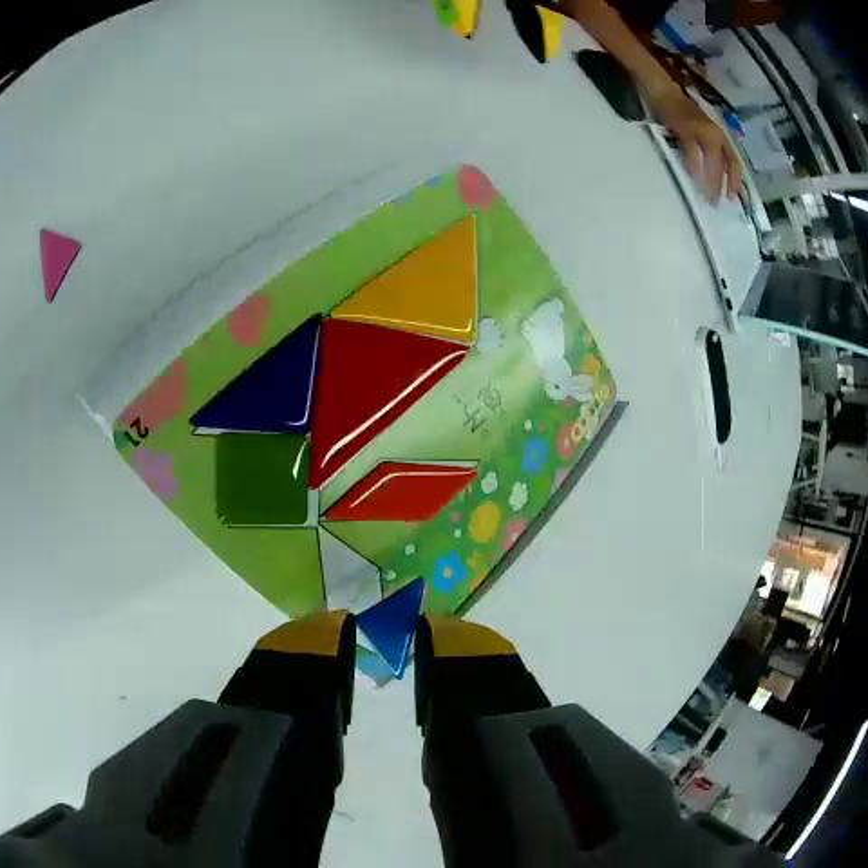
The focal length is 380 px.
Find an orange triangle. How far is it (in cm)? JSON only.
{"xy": [425, 297], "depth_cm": 14.9}
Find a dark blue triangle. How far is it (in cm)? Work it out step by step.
Pixel: (264, 398)
Edges: (251, 364), (306, 431)
Apparent size = √((306 - 251)² + (431 - 364)²) = 87 px
True size ≈ 3.1 cm
Distance = focal length · true size / apparent size = 380 · 3.1 / 87 = 13.5 cm
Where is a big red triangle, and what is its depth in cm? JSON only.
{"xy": [373, 371], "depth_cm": 14.4}
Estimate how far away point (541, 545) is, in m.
0.217
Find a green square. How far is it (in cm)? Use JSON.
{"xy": [261, 469], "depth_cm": 13.2}
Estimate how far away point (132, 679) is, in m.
0.138
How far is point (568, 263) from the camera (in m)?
0.209
